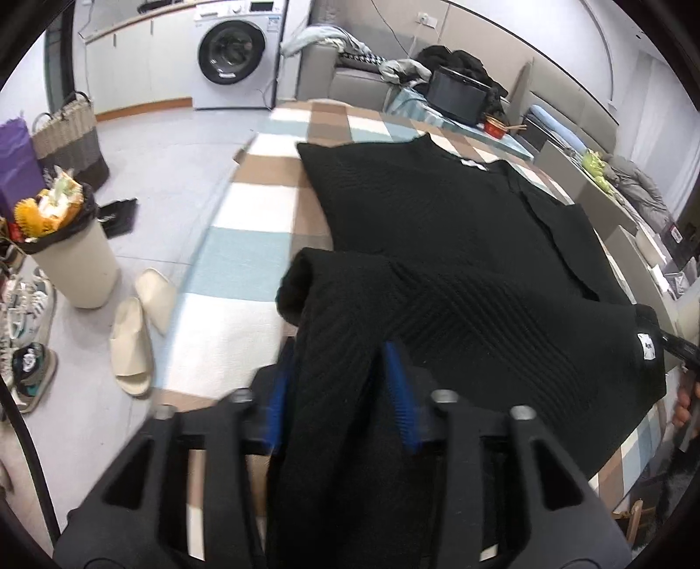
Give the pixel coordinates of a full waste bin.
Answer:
(75, 258)

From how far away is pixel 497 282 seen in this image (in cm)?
16.2

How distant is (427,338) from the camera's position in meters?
0.146

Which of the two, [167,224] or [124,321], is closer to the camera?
[124,321]

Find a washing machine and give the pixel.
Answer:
(236,53)

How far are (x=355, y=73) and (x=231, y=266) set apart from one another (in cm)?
179.8

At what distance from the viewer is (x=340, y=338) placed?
0.111m

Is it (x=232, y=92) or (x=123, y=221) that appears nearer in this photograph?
(x=123, y=221)

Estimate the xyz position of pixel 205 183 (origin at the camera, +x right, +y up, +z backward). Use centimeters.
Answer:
(-62.8, 44.6, -111.4)

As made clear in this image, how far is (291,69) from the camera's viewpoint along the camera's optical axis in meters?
1.421

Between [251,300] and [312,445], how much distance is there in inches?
4.59

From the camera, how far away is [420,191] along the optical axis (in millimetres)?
280

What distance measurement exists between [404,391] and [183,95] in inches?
99.66

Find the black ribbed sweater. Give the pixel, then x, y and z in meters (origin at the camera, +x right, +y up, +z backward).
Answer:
(460, 245), at (0.114, 0.030, -0.236)

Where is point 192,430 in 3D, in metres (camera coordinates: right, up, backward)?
(-0.043, -0.044, -0.061)

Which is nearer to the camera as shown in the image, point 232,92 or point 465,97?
point 465,97

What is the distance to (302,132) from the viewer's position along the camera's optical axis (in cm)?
35.9

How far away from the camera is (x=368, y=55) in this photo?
143.3cm

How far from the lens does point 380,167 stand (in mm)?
294

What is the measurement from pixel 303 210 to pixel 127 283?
848 millimetres
